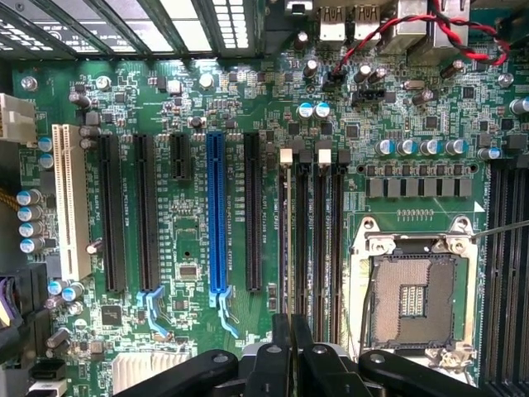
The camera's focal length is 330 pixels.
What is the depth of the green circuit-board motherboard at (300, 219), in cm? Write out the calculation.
Real size ≈ 26.4 cm
Opposite edges: (44, 228), (485, 213)
Apparent size = √((485 - 44)² + (228 - 213)²) = 441 px
Distance = focal length × real size / apparent size = 330 × 26.4 / 441 = 19.8 cm
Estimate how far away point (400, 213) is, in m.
0.193
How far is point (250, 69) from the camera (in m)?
0.186
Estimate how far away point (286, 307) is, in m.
0.198
